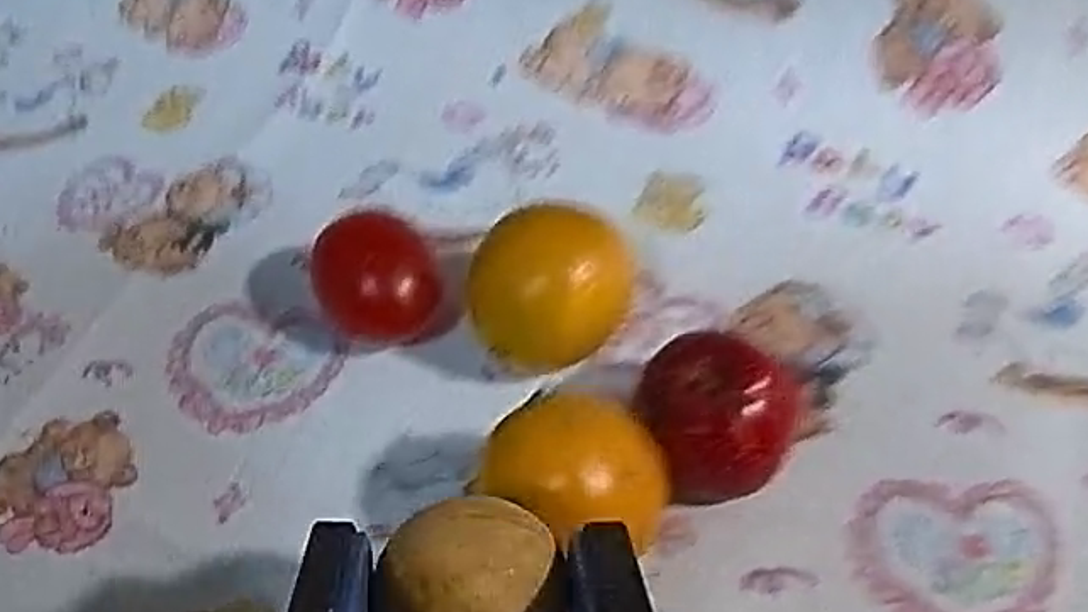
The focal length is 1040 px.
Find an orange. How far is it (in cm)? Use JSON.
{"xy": [575, 460], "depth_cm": 14.4}
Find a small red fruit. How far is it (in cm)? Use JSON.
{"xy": [717, 399], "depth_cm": 15.5}
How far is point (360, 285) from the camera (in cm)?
18.6
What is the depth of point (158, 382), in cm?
19.5
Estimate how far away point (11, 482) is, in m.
0.181
